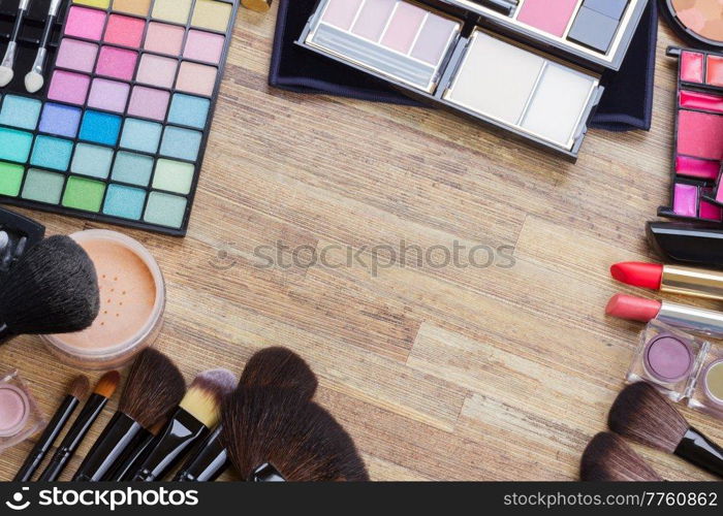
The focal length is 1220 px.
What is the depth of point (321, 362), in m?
0.66
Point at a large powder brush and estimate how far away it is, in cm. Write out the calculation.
Pixel: (288, 438)
Opposite edges: (223, 412), (368, 474)
Span in pixels = √((368 - 223)² + (474 - 412)²) = 158 px
Physical span ≈ 7.9 cm
Distance = focal length · physical span / span in pixels = 1220 · 7.9 / 158 = 61.0 cm
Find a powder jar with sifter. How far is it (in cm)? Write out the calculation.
Pixel: (117, 303)
Opposite edges: (98, 368), (133, 239)
Span in pixels = √((133 - 98)² + (368 - 239)²) = 134 px
Physical span ≈ 7.0 cm
Distance = focal length · physical span / span in pixels = 1220 · 7.0 / 134 = 63.7 cm
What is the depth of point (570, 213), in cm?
67.3
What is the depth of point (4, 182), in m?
0.66
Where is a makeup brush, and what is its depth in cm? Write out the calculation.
Pixel: (251, 376)
Opposite edges: (185, 481), (296, 355)
Span in pixels = √((296 - 185)² + (481 - 355)²) = 168 px
Physical span ≈ 8.8 cm
Distance = focal length · physical span / span in pixels = 1220 · 8.8 / 168 = 63.9 cm
